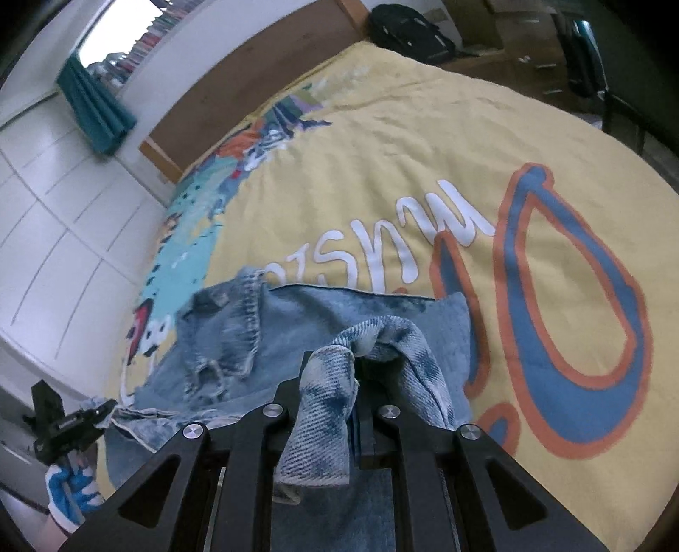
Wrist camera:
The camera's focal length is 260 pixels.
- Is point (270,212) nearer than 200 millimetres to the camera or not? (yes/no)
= No
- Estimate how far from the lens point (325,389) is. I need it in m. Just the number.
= 0.082
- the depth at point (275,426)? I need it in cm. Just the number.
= 7.4
